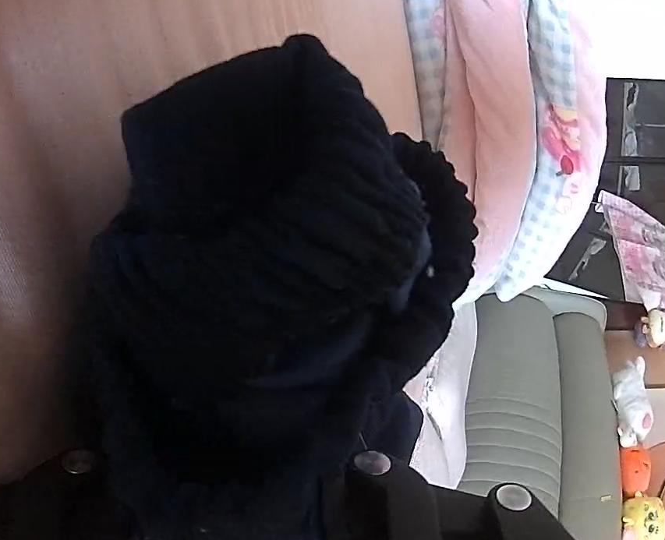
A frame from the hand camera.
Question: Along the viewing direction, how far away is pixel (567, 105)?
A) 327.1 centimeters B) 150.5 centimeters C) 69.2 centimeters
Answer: C

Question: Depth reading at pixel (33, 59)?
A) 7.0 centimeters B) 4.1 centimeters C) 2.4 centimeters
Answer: A

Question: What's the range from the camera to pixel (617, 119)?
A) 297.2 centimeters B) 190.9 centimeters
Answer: B

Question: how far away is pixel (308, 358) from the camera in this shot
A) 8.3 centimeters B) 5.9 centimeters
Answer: A

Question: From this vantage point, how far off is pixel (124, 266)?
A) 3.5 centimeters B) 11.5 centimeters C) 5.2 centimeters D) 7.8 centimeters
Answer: D

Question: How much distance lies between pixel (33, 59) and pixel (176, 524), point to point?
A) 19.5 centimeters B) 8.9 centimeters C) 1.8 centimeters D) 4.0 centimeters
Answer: B

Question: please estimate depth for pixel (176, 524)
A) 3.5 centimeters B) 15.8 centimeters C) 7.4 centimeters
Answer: C

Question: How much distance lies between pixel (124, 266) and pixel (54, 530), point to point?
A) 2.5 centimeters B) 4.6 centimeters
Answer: B

